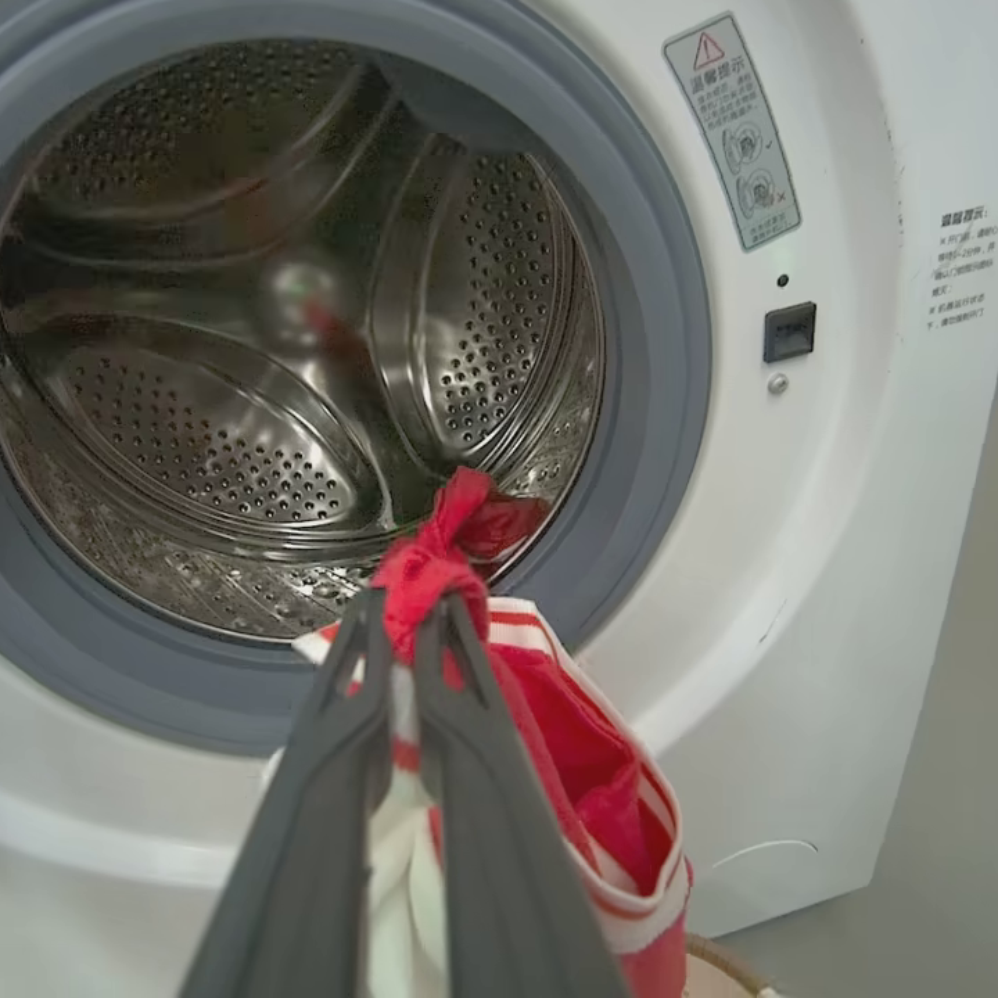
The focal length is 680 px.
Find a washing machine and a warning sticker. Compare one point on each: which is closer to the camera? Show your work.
Washing machine: at (69, 289), depth ≈ 47.3 cm
Warning sticker: at (704, 53), depth ≈ 21.4 cm
Comparison: 21.4 < 47.3
Closer: warning sticker
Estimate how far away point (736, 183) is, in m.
0.236
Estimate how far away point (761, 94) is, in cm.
22.3
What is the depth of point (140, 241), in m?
0.458
